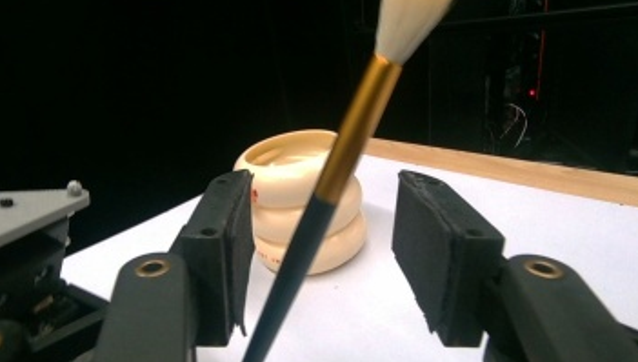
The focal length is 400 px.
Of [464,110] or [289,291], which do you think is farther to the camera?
[464,110]

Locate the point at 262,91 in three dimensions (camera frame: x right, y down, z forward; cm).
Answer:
(-15.9, -24.9, 110.7)

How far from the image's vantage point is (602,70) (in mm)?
1424

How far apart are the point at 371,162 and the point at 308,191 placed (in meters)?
0.242

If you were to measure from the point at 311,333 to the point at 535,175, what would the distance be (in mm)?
322

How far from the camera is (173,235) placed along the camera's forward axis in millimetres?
426

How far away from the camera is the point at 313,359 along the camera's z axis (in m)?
0.247

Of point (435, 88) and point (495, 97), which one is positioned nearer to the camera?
point (435, 88)

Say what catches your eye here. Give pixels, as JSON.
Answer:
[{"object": "brush", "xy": [337, 170]}]

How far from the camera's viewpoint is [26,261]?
148mm

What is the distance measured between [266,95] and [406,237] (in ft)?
3.494

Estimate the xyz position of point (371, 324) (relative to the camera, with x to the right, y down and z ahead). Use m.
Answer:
(0.035, 0.097, 0.266)

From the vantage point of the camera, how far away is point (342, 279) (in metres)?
0.313

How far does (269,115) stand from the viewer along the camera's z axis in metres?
1.140

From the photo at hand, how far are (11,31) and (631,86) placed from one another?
165.3cm

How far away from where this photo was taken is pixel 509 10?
5.646 ft

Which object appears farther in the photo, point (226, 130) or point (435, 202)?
point (226, 130)

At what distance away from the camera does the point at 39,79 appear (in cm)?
71.0
